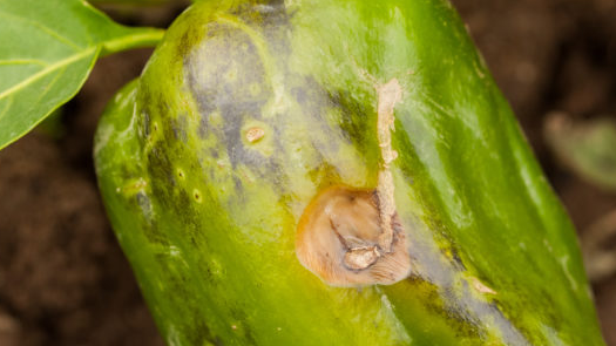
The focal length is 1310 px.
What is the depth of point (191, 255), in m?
0.188
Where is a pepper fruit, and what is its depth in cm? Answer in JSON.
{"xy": [365, 269], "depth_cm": 18.2}
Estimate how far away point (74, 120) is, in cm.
26.1
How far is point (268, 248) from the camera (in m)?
0.181
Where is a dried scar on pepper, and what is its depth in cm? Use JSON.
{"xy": [359, 218], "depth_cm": 18.1}
